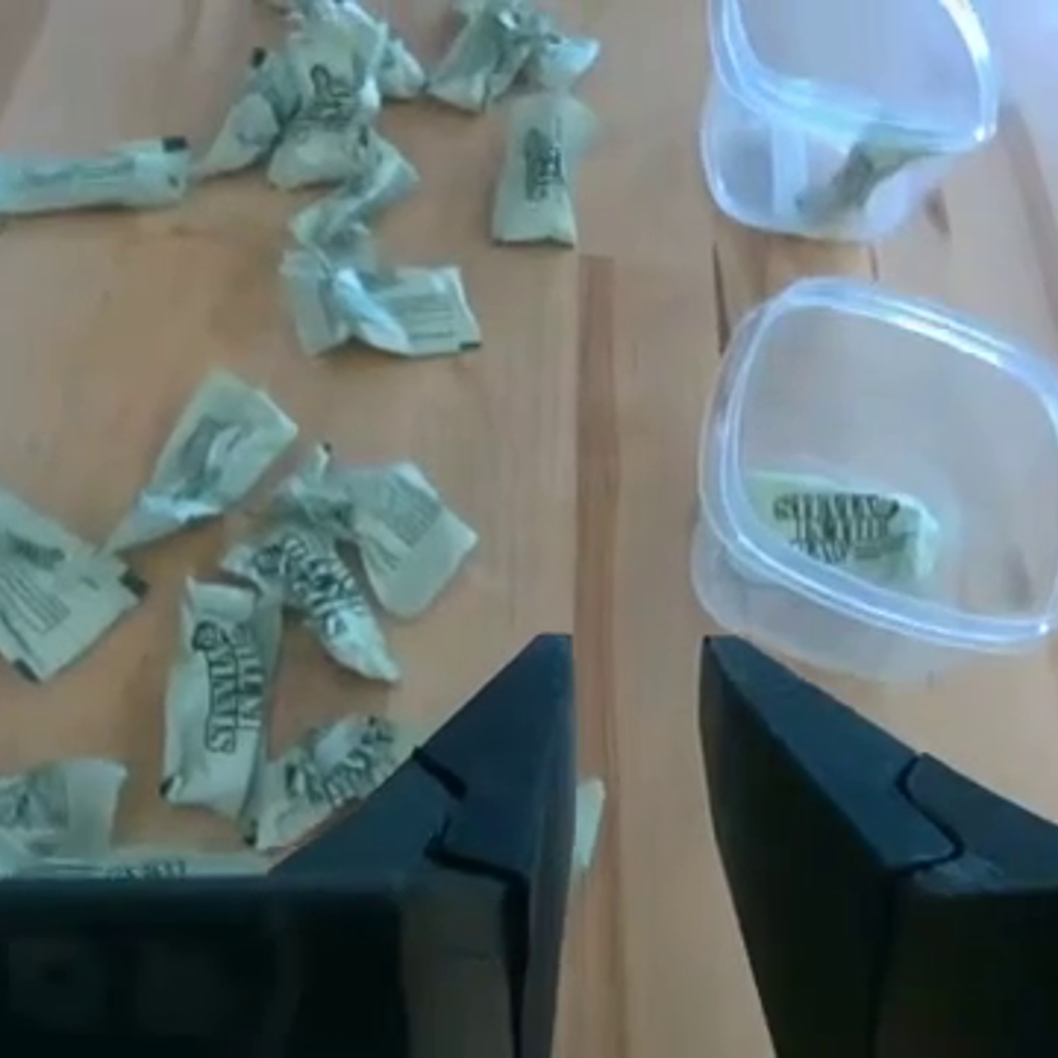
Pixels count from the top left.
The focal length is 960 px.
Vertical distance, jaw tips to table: 4.6 in
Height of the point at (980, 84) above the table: 2.1 in
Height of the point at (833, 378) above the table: 1.3 in
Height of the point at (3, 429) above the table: 0.0 in
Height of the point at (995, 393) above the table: 1.8 in
